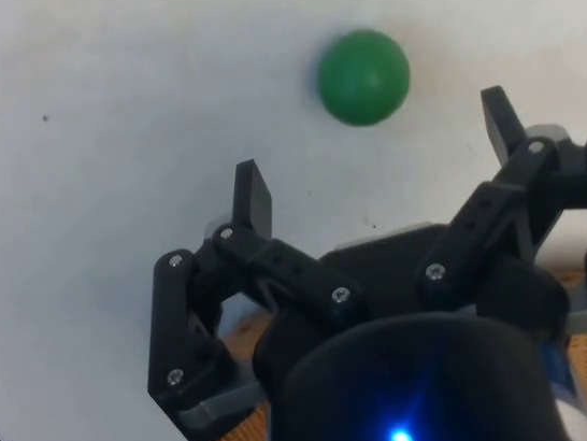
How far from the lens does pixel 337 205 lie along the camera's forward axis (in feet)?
1.243

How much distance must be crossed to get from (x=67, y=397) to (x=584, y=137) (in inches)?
15.80

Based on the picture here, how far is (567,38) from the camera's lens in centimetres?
31.2

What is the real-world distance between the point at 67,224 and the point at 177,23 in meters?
0.150

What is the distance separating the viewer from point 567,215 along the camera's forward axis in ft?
1.233

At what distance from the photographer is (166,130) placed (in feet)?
1.161

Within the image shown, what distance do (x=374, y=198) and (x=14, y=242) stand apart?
0.733 feet

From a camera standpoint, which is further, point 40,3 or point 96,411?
point 96,411

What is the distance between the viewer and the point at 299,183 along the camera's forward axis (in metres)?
0.370

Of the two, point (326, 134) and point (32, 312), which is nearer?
point (326, 134)

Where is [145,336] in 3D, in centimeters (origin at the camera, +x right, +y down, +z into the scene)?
(-10.3, 8.1, 45.6)

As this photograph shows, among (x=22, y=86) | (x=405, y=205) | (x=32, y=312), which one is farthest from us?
(x=32, y=312)

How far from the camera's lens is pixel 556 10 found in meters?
0.305

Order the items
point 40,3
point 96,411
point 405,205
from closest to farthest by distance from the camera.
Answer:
point 40,3
point 405,205
point 96,411

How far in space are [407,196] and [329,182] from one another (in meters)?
0.046

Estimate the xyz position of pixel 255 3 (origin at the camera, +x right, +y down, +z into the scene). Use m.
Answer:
(-0.018, -0.102, 0.310)

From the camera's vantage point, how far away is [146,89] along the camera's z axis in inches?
13.38

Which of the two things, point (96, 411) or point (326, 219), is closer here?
point (326, 219)

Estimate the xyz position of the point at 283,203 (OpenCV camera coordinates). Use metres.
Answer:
(-0.006, -0.010, 0.380)

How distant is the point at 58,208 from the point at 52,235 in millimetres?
22

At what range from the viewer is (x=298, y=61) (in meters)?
0.326

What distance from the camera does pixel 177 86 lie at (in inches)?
13.30

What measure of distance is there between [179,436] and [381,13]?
37.0cm
